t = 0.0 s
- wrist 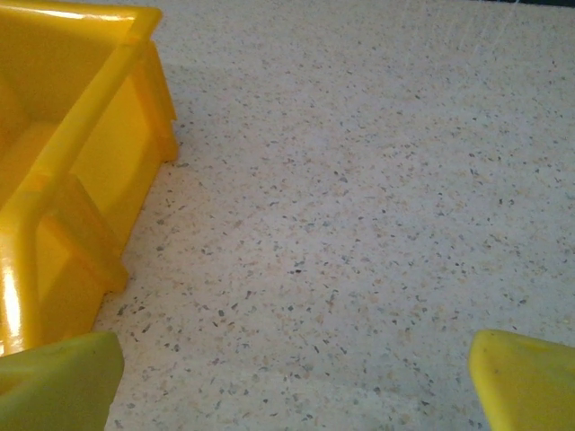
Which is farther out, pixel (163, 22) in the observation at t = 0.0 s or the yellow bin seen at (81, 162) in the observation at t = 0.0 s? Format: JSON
{"estimate": "pixel (163, 22) in the observation at t = 0.0 s"}

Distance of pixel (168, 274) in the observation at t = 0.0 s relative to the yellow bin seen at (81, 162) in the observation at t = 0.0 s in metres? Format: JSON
{"estimate_m": 0.067}

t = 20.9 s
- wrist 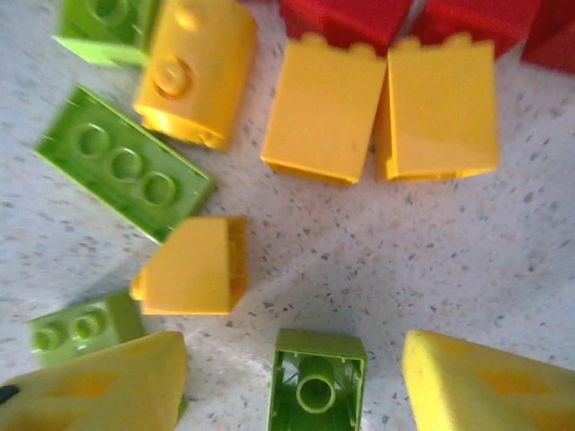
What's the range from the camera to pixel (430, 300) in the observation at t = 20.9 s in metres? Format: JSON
{"estimate_m": 0.139}

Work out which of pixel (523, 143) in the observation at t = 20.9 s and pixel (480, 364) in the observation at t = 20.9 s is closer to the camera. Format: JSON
{"estimate": "pixel (480, 364) in the observation at t = 20.9 s"}

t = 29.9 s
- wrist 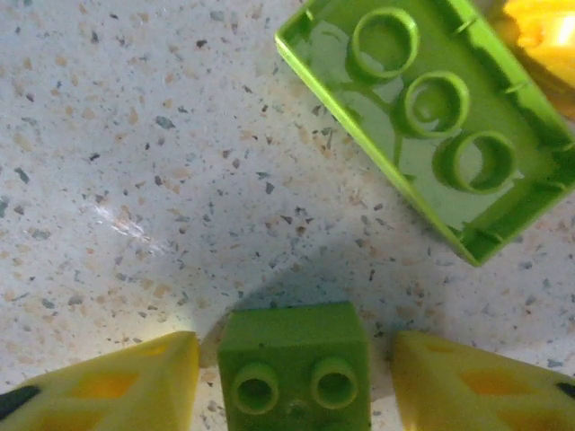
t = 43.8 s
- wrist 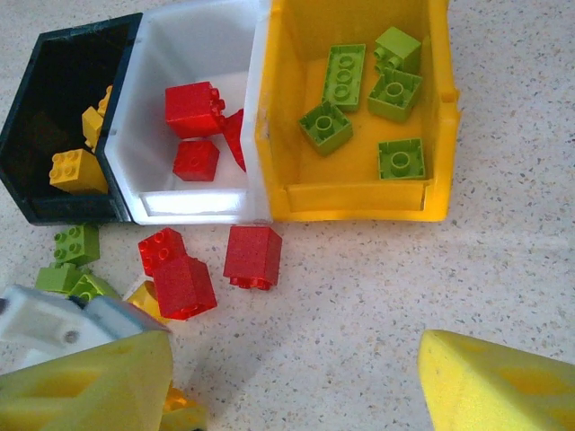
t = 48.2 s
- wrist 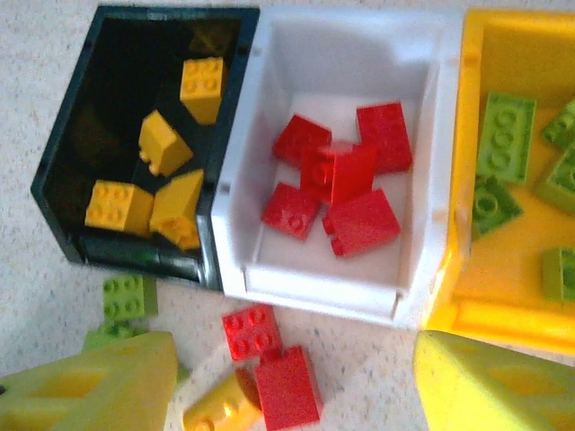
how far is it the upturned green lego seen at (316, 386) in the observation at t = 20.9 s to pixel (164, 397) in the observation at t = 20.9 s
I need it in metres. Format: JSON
{"estimate_m": 0.067}

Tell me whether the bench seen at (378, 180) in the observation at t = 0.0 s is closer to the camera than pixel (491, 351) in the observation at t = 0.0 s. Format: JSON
{"estimate": false}

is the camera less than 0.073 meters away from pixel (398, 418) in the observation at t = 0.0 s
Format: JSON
{"estimate": false}

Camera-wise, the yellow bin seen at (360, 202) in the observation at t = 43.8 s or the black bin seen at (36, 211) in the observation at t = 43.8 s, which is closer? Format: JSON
{"estimate": "yellow bin"}

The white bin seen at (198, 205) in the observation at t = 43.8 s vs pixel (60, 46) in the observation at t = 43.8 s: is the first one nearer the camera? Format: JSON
{"estimate": true}

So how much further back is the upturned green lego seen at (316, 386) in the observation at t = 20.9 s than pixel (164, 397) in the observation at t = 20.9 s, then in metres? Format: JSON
{"estimate_m": 0.051}

